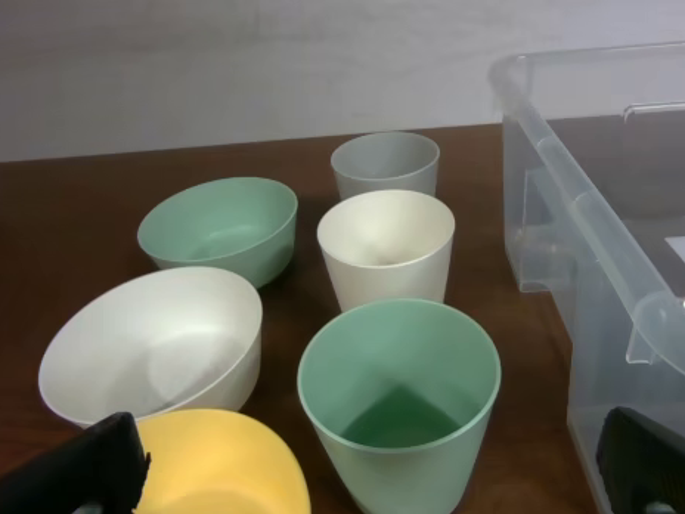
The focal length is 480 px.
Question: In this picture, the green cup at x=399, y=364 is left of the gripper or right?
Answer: right

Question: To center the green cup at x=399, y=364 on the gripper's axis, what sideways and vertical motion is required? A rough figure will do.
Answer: right: 1 centimetre, down: 7 centimetres

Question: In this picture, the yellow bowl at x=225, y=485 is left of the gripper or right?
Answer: left

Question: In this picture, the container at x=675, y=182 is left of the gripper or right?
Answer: right

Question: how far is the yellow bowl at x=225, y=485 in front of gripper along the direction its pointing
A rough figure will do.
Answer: 9 centimetres

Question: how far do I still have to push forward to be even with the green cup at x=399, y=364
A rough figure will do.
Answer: 12 centimetres

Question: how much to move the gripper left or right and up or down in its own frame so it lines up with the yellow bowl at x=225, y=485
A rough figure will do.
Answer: left: 7 centimetres, down: 13 centimetres

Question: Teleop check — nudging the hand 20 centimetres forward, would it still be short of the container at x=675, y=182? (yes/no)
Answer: yes

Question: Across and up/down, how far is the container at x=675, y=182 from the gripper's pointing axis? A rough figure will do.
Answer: right: 22 centimetres, down: 3 centimetres

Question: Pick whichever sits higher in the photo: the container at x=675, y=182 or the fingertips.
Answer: the container at x=675, y=182

